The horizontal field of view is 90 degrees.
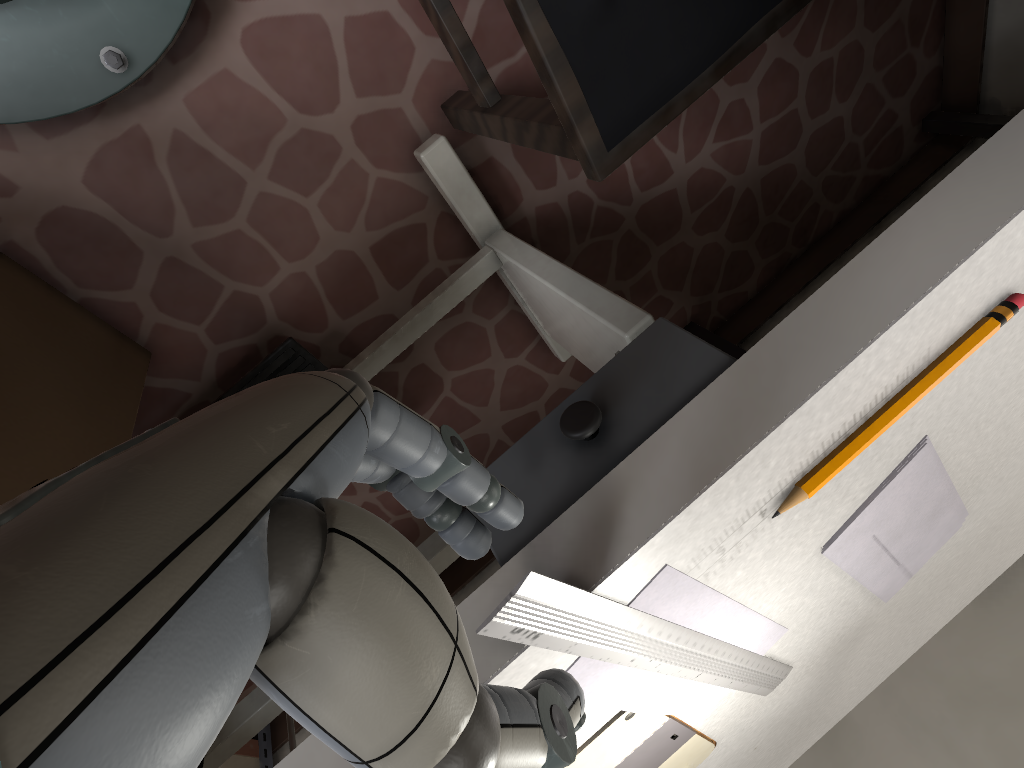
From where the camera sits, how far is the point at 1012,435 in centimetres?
34.0

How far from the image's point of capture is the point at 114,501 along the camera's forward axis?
61mm

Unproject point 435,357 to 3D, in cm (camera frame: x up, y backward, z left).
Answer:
(5.2, -100.7, 14.9)

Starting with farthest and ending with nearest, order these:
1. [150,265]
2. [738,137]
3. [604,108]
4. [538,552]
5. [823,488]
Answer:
[738,137], [150,265], [604,108], [823,488], [538,552]

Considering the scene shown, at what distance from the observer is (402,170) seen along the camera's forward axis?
0.817m

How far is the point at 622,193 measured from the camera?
3.330 ft

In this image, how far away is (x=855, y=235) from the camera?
4.230 feet

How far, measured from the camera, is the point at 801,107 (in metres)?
1.109

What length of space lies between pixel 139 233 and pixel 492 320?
22.60 inches

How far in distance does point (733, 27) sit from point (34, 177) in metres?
0.814

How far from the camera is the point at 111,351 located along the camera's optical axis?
696 mm

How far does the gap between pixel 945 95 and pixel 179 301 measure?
1751mm

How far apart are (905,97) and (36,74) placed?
1.643 meters

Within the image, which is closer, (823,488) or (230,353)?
(823,488)

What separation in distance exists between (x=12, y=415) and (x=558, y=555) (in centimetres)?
56.0

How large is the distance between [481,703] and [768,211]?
4.450ft

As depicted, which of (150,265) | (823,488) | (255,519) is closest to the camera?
(255,519)

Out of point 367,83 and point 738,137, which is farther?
point 738,137

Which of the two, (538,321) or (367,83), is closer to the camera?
(367,83)

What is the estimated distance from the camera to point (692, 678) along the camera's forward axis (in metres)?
0.288

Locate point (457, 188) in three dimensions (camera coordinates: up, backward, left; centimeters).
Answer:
(30.6, -80.8, 8.5)

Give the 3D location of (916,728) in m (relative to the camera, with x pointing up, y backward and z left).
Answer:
(-0.490, -0.733, -0.575)

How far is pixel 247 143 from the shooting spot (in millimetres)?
712
